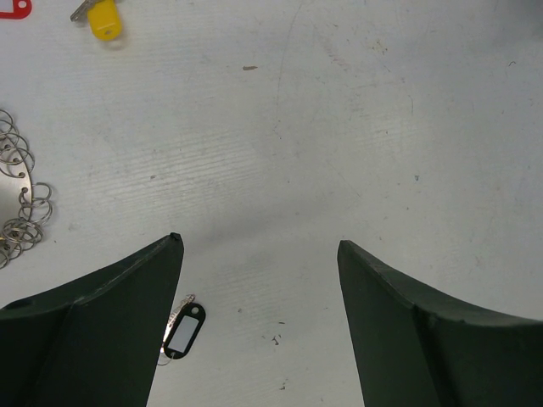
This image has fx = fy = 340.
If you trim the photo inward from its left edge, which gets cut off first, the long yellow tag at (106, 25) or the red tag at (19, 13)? the red tag
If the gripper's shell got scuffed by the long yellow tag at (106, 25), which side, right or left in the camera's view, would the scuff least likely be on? right
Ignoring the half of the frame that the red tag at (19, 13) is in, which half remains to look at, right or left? right
